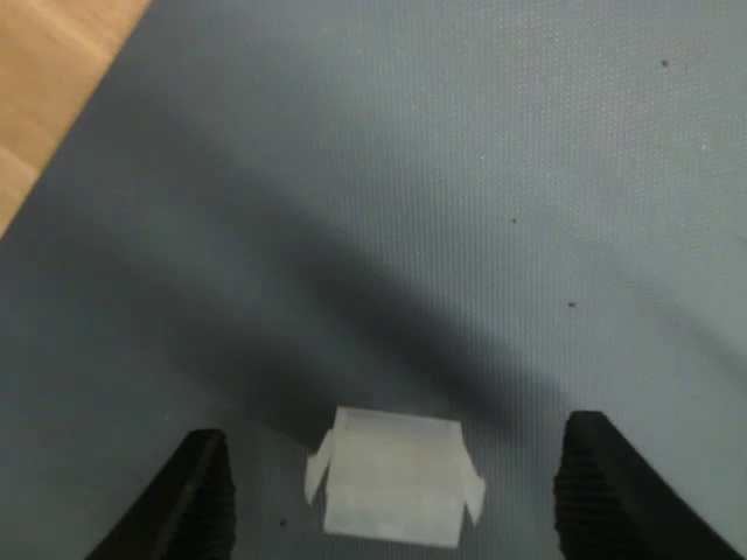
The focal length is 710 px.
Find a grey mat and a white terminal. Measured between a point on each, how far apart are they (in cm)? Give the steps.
Grey mat: pixel (467, 175), depth ~ 13.0 cm
White terminal: pixel (392, 490), depth ~ 12.2 cm
Offset across the image ~ 5.7 cm
Depth offset = 13.0 - 12.2 = 0.8 cm
Total distance = sqrt(offset across the image**2 + depth offset**2) = sqrt(5.7**2 + 0.8**2) = 5.8 cm
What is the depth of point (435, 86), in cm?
12.7
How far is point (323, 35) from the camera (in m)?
0.126
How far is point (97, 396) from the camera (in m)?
0.148
